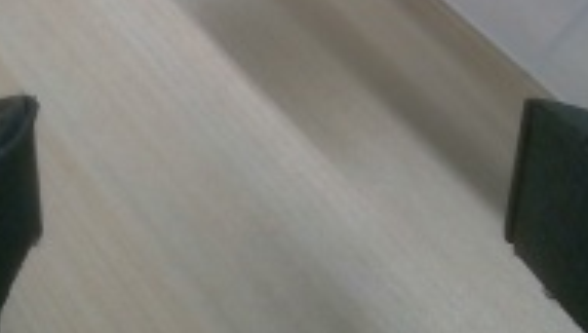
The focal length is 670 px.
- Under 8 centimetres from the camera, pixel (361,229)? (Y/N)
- N.
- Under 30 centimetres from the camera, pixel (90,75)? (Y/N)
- Y.
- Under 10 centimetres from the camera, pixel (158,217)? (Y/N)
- N.
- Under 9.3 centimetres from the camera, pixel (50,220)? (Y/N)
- N.
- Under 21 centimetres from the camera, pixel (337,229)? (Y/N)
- Y.
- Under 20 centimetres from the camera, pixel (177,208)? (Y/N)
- Y.
